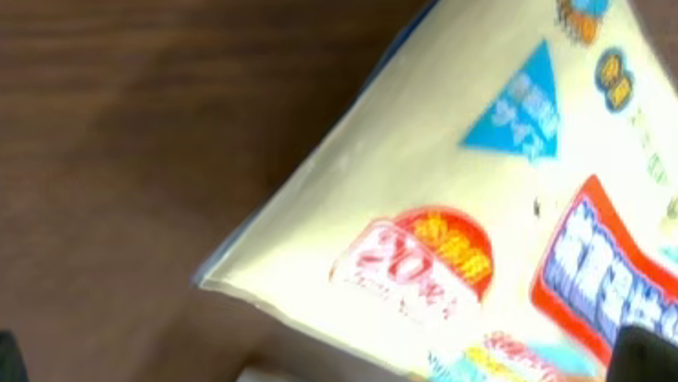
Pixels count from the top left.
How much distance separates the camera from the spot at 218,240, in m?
0.167 metres
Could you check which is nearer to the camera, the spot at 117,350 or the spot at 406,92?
The spot at 406,92
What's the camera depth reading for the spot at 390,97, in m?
0.131 metres
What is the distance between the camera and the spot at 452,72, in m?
0.134 metres
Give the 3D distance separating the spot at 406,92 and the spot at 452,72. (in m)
0.012 metres
